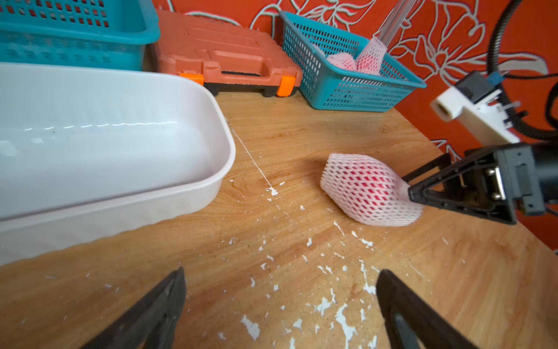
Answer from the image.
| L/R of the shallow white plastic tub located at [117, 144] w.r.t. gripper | left |
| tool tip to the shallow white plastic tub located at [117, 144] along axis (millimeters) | 154 |
